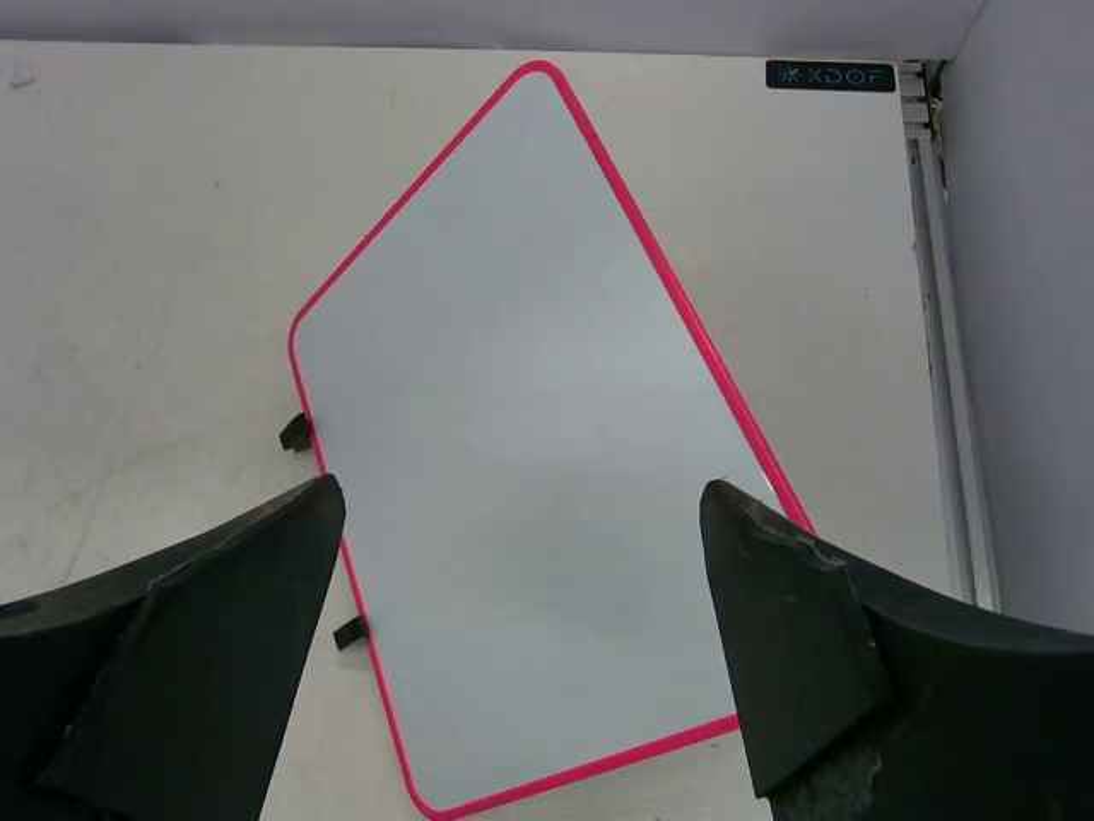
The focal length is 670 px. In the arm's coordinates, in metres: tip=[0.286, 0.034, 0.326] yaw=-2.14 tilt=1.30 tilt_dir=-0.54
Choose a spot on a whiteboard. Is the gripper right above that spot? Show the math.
Whiteboard: at (525, 409)
Where the gripper would land: (566, 612)
Gap right in the image ≈ -0.020 m
Gap up in the image ≈ 0.102 m
Image right, in the arm's axes = (cos(yaw), sin(yaw)) = (cos(-2.14), sin(-2.14)) = (-0.539, -0.842)
Image up, in the arm's axes = (-sin(yaw), cos(yaw)) = (0.842, -0.539)
Move = gap right × image right + gap up × image up = -0.020 × (-0.539, -0.842) + 0.102 × (0.842, -0.539) = (0.097, -0.038) m
Target = tip + move = (0.286, 0.034) + (0.097, -0.038) = (0.383, -0.004) m
Distance to move = √(0.097² + (-0.038)²) = 0.104 m
Lined up (within 0.02 m)? 0.104 ≥ 0.02, so no
